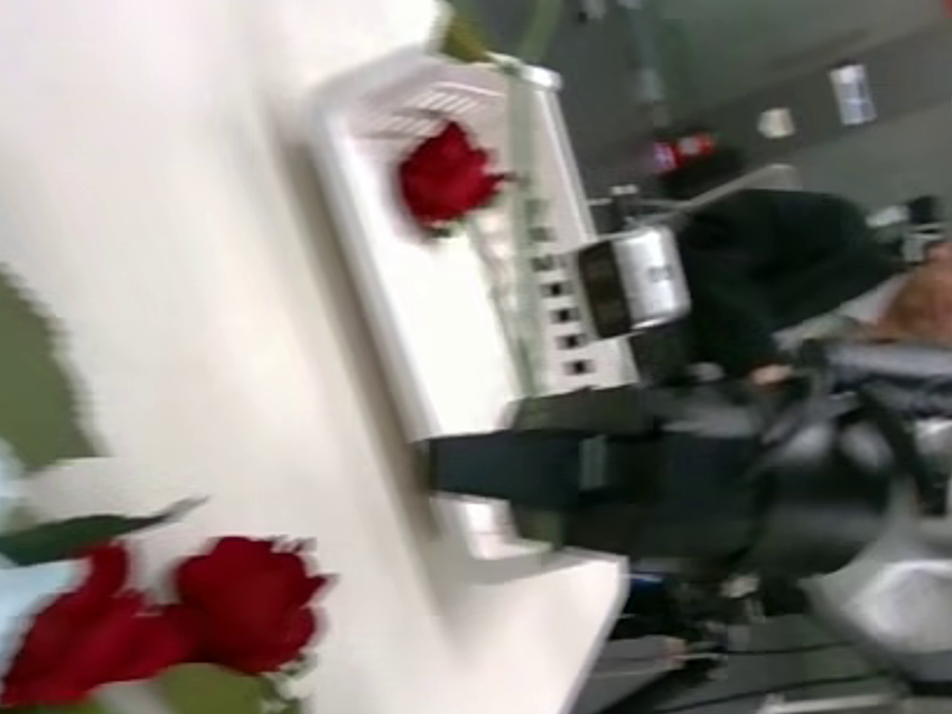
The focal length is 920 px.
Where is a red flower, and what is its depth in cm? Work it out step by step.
Position in the image: (232, 603)
Edge pixels: (175, 587), (315, 620)
Apparent size = sqrt((315 - 175)^2 + (620 - 587)^2) = 144 px
Real size: about 6.8 cm
Depth = focal length * real size / apparent size = 920 * 6.8 / 144 = 43.4 cm
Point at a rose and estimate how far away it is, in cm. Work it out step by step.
Position in the image: (449, 173)
Edge pixels: (406, 209), (484, 149)
Apparent size = sqrt((484 - 406)^2 + (209 - 149)^2) = 98 px
Real size: about 7.6 cm
Depth = focal length * real size / apparent size = 920 * 7.6 / 98 = 71.3 cm
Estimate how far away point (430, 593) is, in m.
0.67
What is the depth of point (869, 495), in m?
0.36
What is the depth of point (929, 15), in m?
4.66
